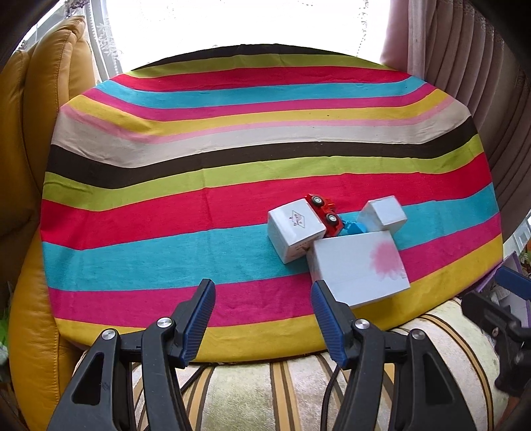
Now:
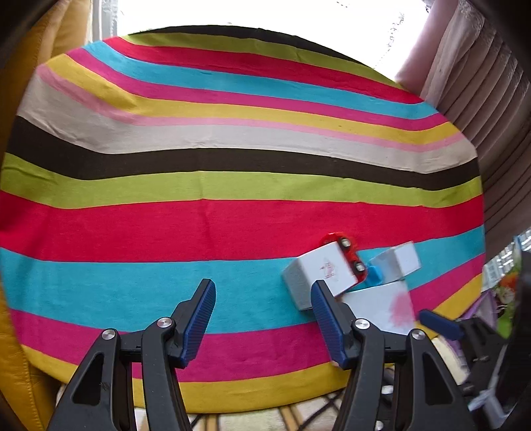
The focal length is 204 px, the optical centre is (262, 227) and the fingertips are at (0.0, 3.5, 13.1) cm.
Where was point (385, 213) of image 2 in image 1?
[374, 180]
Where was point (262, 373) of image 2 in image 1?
[250, 319]
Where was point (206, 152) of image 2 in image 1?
[208, 155]
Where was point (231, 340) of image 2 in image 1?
[223, 289]
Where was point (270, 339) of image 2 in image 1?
[258, 289]
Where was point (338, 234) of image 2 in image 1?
[312, 195]
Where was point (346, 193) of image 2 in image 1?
[331, 167]
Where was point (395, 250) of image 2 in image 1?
[372, 203]
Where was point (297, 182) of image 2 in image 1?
[284, 165]
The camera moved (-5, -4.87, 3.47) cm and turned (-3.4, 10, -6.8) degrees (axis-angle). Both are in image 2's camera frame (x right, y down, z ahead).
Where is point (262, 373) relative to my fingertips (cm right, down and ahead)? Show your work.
Same point in image 1: (250, 319)
Lens distortion: too large to triangulate
Depth ≈ 13.6 cm
Right of the camera ≈ 0.0 cm
Down from the camera ≈ 11.9 cm
Offset = (right, down, depth) − fingertips = (0.0, 11.9, 13.6) − (0.0, 3.5, 13.1) = (0.0, 8.4, 0.5) cm
Between the fingers? no
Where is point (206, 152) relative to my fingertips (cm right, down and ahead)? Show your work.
Same point in image 1: (208, 155)
Lens distortion: small
Corrected for the turn = (208, 155) rotated by (3.4, -10, 6.8) degrees = (177, 127)
Parallax in x = 177 − 206 = -29 px
Pixels from centre = 177 − 262 = -85 px
Depth = (focal length × move right − pixels from centre × move ahead) / parallax = (204 × (-5) − (-85) × 3.47) / (-29) = (-1020 − (-294.95)) / (-29) = -725.05 / (-29) = 25.0 cm
Right of the camera ≈ -7.3 cm
Down from the camera ≈ -10.0 cm
Offset = (right, down, depth) − fingertips = (-7.3, -10.0, 25.0) − (0.0, 3.5, 13.1) = (-7.3, -13.5, 11.9) cm
Between the fingers? no
